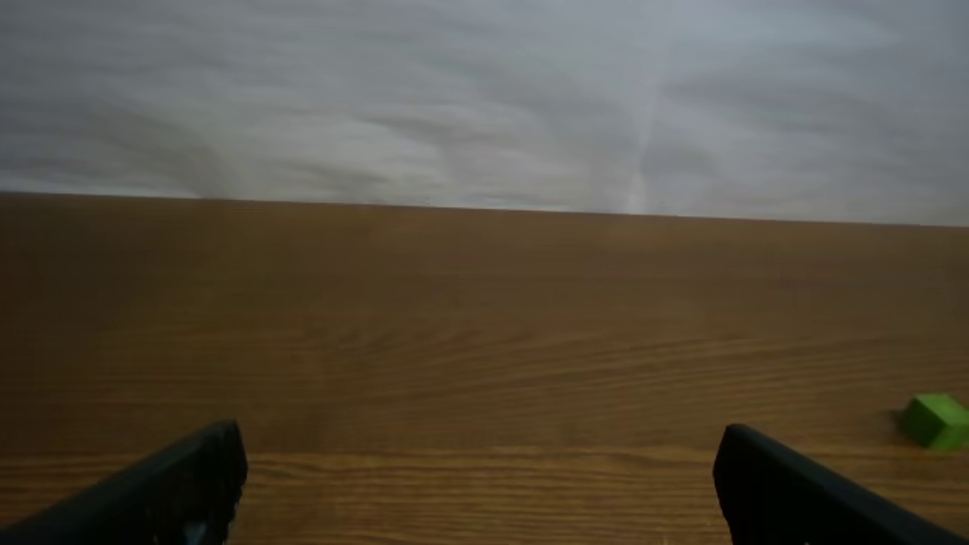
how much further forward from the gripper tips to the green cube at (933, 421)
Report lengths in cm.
20.0 centimeters
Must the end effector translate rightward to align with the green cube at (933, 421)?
yes
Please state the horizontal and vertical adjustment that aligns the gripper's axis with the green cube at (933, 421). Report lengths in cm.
right: 30.0 centimeters and down: 16.3 centimeters
